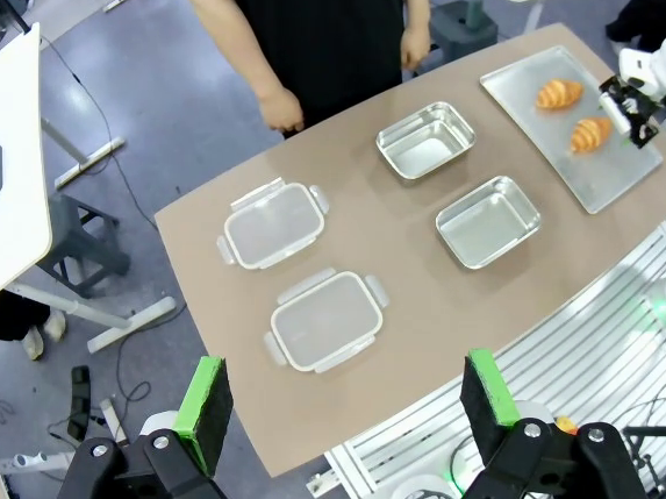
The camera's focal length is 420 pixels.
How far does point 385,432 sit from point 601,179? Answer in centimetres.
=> ~72.2 cm
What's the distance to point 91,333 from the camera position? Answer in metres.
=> ~1.780 m
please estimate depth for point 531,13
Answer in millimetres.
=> ~1287 mm
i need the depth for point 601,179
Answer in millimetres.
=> ~795 mm
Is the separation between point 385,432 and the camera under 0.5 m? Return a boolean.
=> false
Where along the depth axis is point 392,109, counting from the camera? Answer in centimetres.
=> ~90.0 cm
